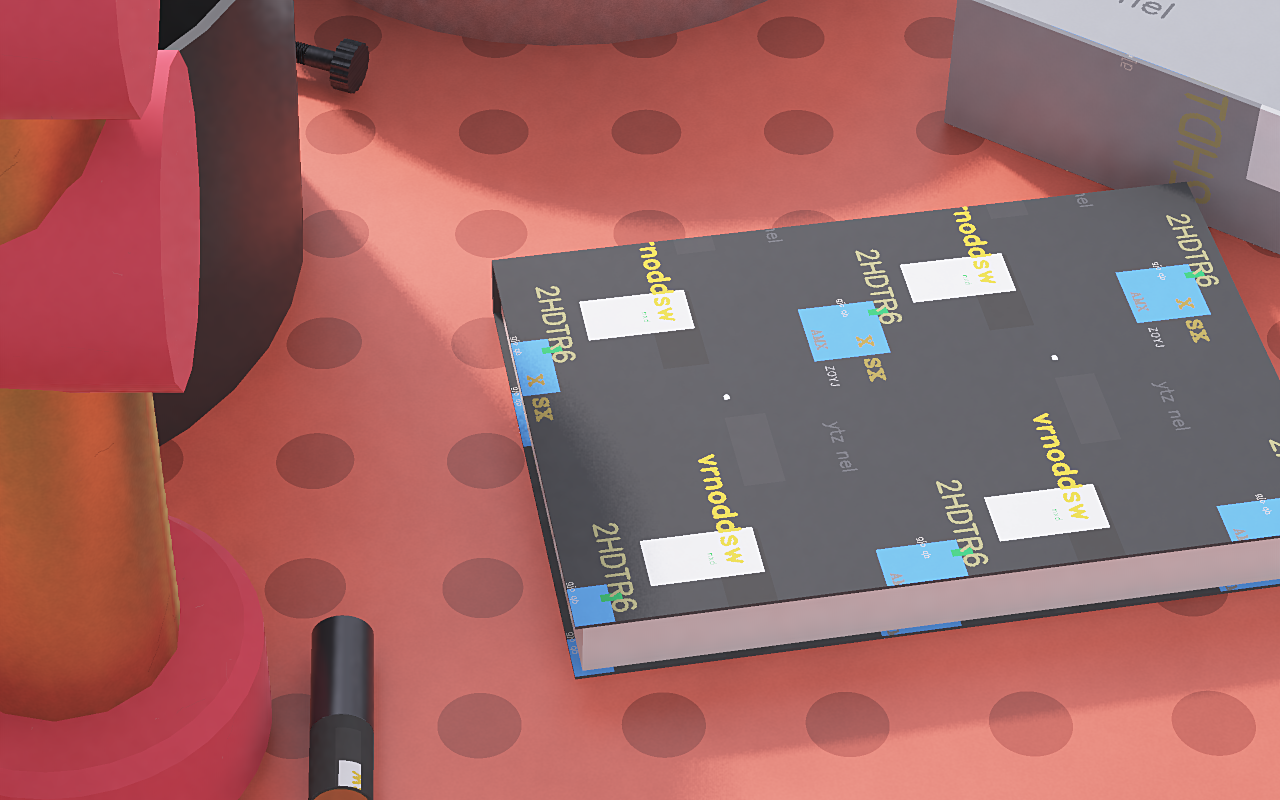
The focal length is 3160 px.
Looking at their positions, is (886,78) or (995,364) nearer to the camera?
(995,364)

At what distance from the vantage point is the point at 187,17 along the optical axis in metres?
0.861

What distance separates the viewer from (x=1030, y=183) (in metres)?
0.853

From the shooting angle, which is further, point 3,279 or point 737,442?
point 737,442

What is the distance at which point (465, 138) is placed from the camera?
0.862 metres

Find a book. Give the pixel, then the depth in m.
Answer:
[890,426], 0.760 m

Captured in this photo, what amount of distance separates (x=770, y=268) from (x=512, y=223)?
7.8cm

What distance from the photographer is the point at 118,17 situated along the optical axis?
1.702 feet

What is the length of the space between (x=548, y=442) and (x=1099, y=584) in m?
0.134

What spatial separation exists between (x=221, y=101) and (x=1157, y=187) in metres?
0.251

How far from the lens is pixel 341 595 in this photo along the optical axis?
0.743m

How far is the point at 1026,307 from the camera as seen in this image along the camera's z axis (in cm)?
79.1

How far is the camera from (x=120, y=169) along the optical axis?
57.4 centimetres

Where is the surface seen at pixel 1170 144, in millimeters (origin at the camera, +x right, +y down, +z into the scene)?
(139, -67, 830)

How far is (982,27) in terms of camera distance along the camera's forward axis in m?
0.841

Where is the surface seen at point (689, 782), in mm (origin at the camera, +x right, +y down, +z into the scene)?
(11, 85, 705)

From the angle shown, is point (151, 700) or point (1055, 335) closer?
point (151, 700)

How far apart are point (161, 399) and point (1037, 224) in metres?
0.228
